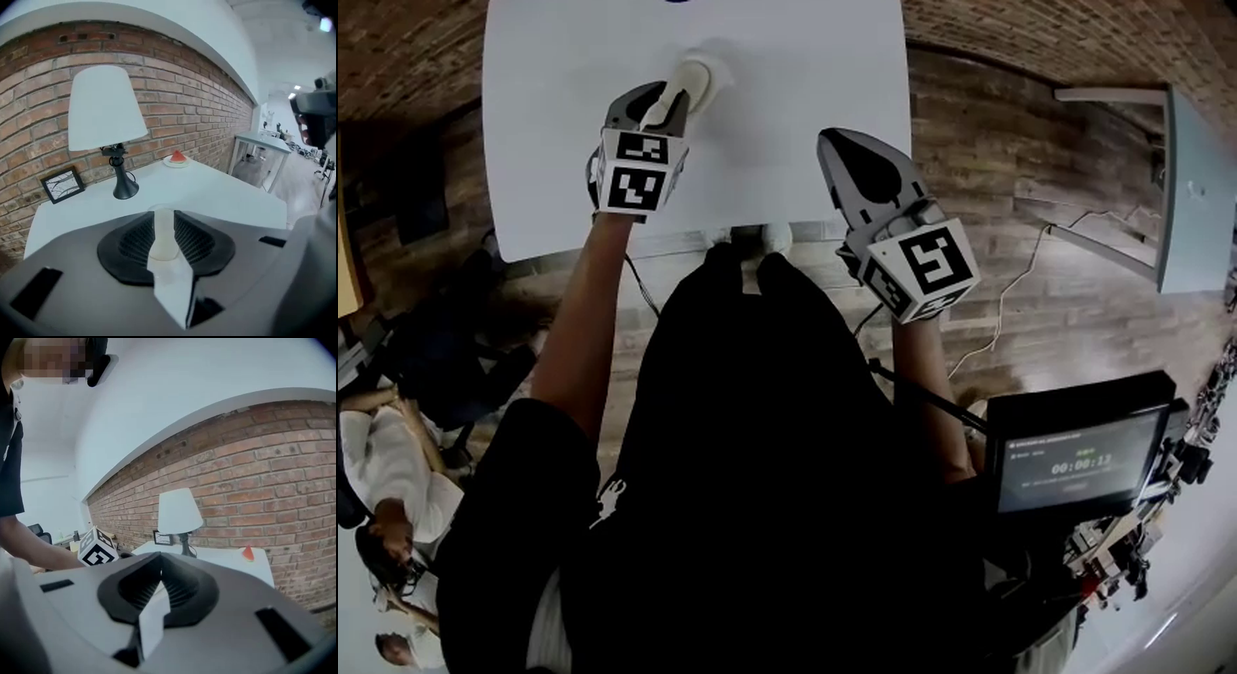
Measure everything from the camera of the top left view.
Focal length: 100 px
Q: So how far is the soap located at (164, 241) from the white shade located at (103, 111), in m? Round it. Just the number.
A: 0.30
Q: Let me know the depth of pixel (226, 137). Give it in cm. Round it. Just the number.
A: 108
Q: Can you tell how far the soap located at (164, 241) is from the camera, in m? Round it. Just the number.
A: 0.19
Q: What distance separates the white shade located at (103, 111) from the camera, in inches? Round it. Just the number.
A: 6
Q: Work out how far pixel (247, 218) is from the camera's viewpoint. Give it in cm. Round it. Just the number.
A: 22
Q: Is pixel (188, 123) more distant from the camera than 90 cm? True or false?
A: False
